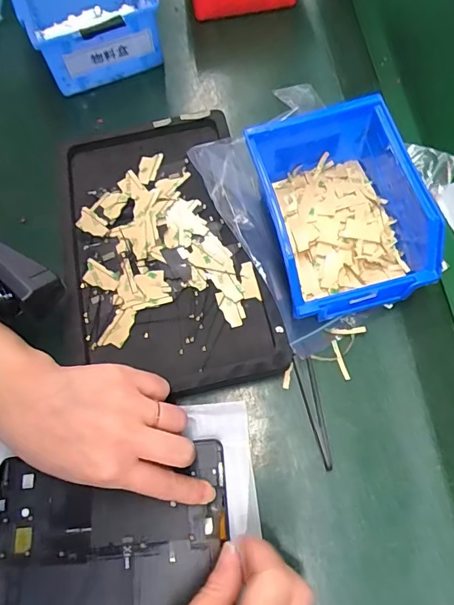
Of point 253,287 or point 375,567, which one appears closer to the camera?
point 375,567

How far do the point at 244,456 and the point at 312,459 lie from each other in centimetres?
4.7

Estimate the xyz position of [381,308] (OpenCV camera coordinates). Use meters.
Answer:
(0.118, 0.005, 0.343)

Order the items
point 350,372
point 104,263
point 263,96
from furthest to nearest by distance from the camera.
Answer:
point 263,96, point 104,263, point 350,372

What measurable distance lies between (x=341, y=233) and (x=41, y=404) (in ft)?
0.789

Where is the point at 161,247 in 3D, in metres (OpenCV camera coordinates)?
(-0.053, -0.045, 0.363)

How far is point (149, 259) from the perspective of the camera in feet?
1.193

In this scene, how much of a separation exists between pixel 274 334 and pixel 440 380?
0.125m

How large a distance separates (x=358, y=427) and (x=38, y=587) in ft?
0.771

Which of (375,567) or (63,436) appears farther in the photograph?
(375,567)

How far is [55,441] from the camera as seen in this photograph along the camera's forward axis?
0.256 meters

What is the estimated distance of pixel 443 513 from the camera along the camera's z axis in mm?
291

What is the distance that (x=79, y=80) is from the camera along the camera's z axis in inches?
18.64

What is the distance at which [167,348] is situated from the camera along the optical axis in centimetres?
33.4

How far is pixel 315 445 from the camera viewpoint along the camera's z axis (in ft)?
1.020

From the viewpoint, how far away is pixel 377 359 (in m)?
0.331

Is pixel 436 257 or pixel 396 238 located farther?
pixel 396 238

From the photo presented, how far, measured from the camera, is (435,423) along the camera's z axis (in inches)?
12.25

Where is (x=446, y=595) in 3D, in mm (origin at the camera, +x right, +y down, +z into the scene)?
(134, 179, 274)

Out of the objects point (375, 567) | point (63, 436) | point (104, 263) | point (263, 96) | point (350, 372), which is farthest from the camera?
point (263, 96)

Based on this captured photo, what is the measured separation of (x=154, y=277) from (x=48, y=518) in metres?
0.185

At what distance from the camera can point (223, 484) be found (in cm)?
30.1

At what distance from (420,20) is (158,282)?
0.540 m
